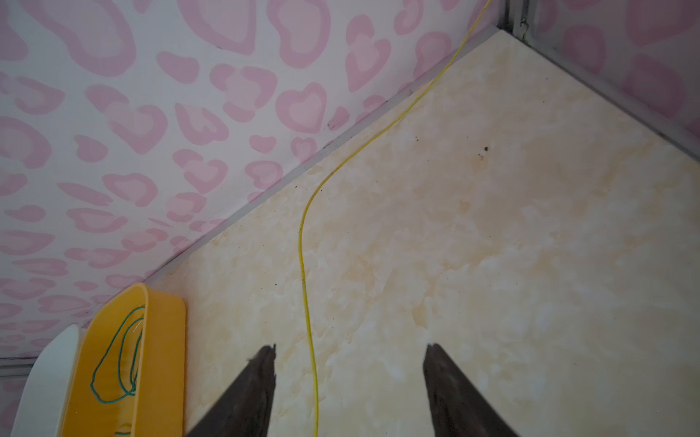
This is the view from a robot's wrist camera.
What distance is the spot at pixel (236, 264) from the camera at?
It's 37.8 cm away.

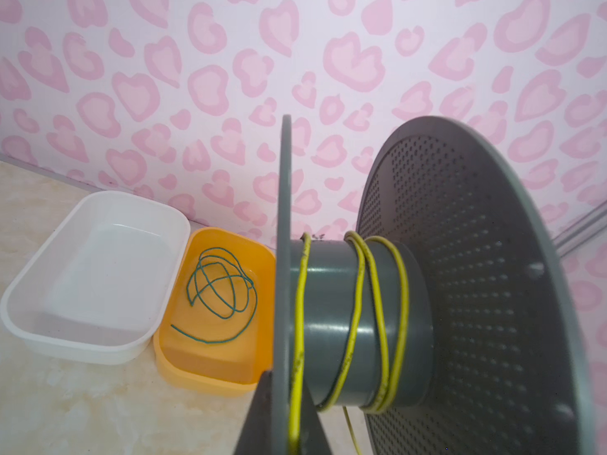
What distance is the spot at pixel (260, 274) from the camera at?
It's 52.2 cm away.

